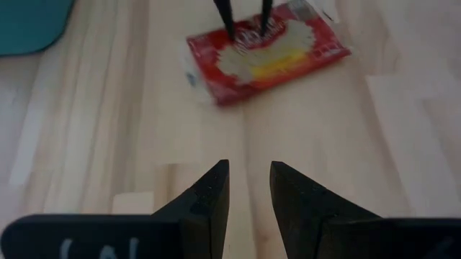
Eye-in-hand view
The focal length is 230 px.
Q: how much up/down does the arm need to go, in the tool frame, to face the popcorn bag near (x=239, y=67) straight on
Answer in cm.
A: Up 3.4 centimeters.
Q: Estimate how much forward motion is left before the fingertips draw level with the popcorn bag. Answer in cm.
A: 16.8 centimeters.
